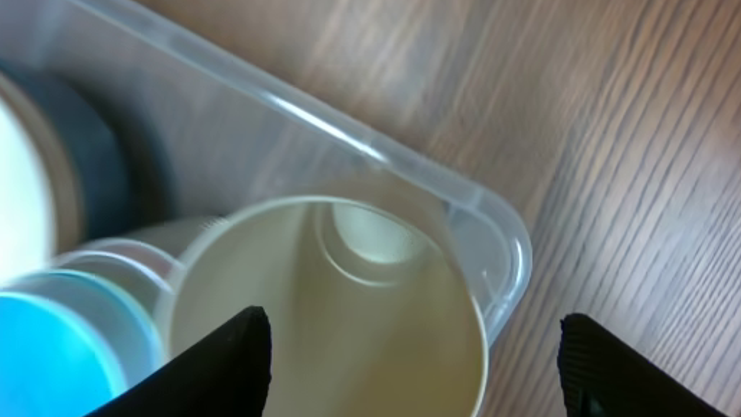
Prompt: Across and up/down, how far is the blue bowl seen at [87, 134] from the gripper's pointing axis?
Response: The sideways and vertical offset from the gripper's axis to the blue bowl seen at [87, 134] is 0.174 m to the left and 0.021 m down.

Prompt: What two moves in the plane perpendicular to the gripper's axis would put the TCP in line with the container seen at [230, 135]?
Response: The in-plane displacement from the gripper axis to the container seen at [230, 135] amounts to 0.121 m to the left and 0.043 m down.

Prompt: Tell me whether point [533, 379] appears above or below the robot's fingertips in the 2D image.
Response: In the 2D image, point [533, 379] is below the robot's fingertips.

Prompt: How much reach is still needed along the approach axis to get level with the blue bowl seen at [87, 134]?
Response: It's 0.153 m.

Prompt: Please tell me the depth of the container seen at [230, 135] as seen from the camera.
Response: The container seen at [230, 135] sits about 0.299 m away.

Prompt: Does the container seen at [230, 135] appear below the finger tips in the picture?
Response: No.

